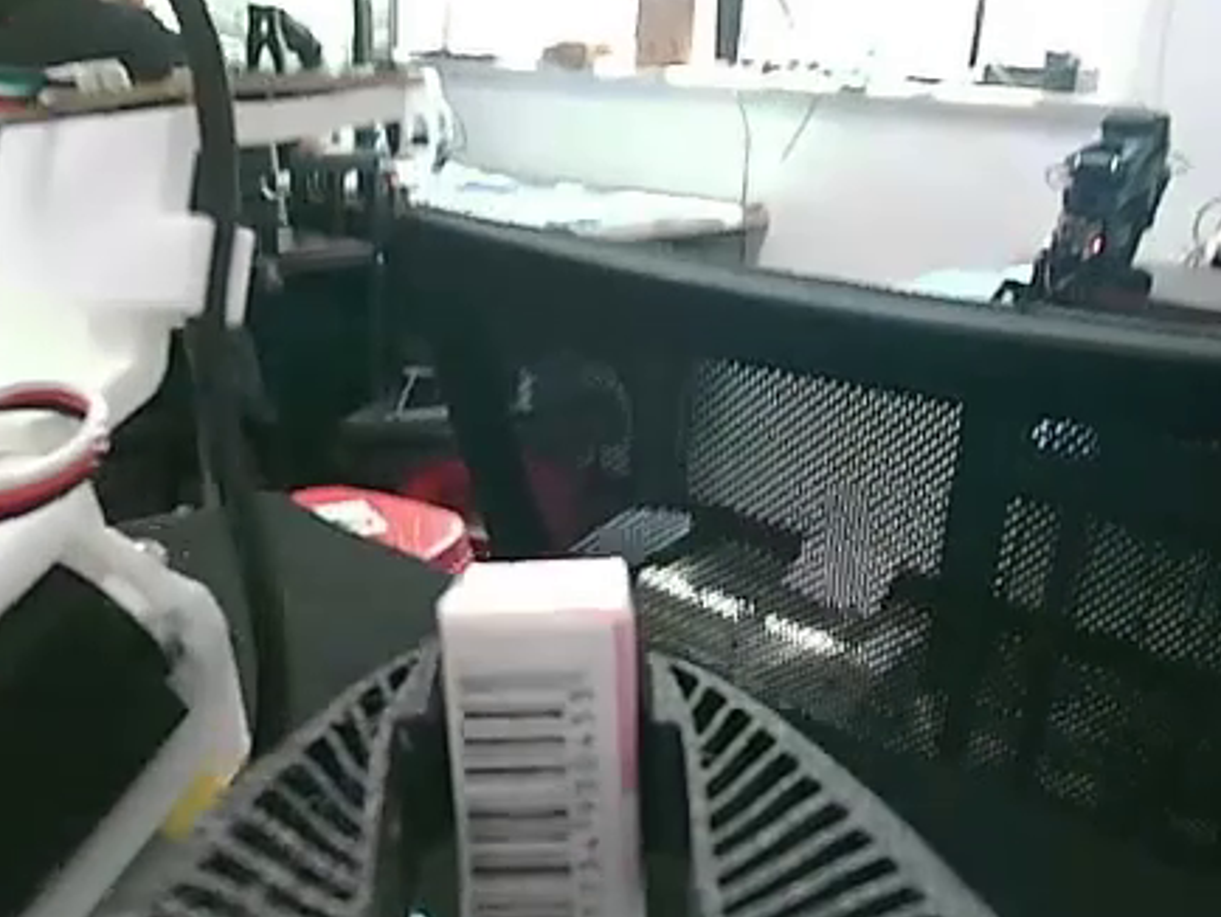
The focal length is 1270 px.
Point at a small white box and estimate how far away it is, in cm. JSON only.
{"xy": [538, 879], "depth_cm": 12.3}
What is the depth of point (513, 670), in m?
0.12
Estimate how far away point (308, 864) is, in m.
0.09
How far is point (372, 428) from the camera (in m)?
1.68
